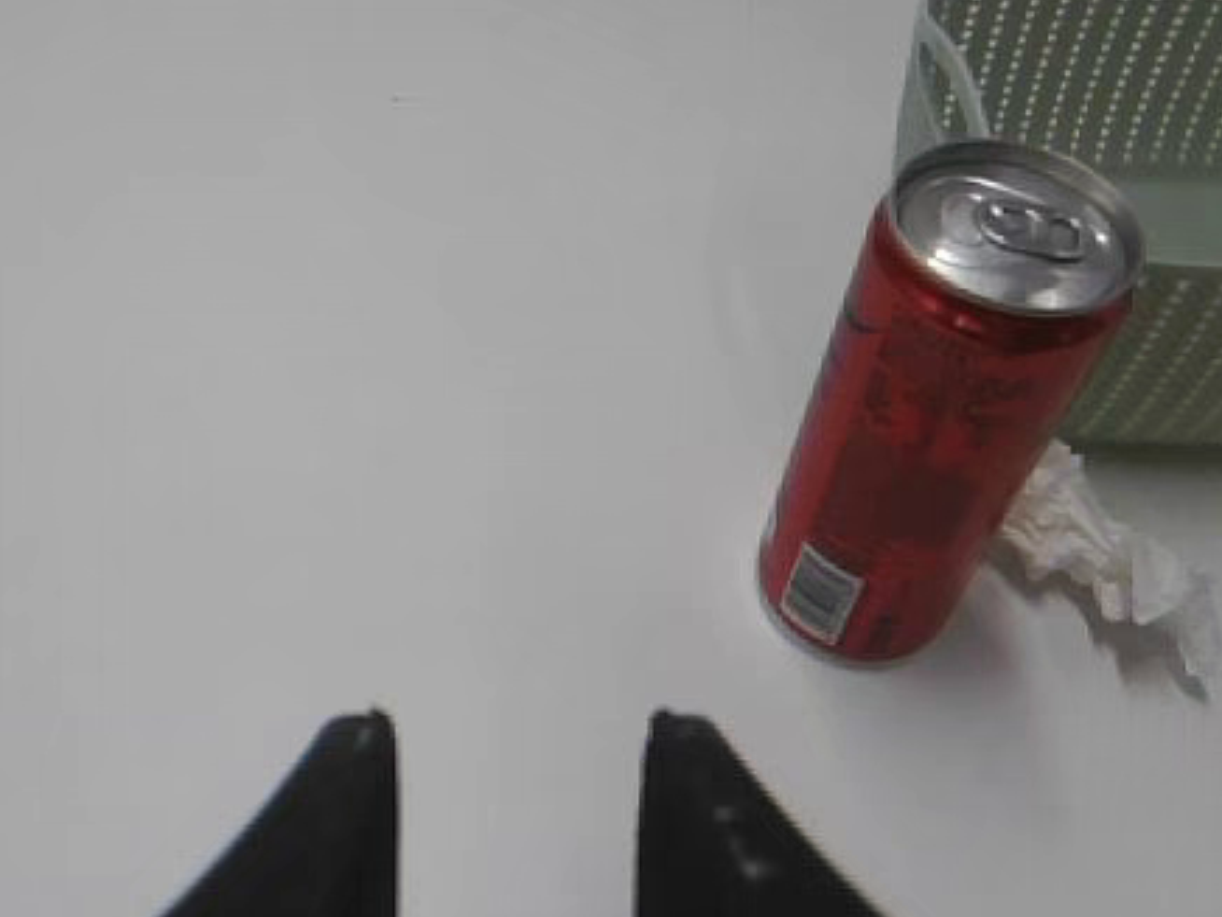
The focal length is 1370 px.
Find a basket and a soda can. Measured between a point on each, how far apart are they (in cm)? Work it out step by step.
Basket: at (1161, 183), depth: about 49.2 cm
Soda can: at (940, 438), depth: about 30.1 cm
Gap in the image plane: about 16.7 cm
Depth gap = 49.2 - 30.1 = 19.1 cm
Straight-line distance = sqrt(gap in the image plane^2 + depth gap^2) = sqrt(16.7^2 + 19.1^2) = 25.4 cm
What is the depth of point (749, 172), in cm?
50.2
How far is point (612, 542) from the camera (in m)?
0.395
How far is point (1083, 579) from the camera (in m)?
0.366
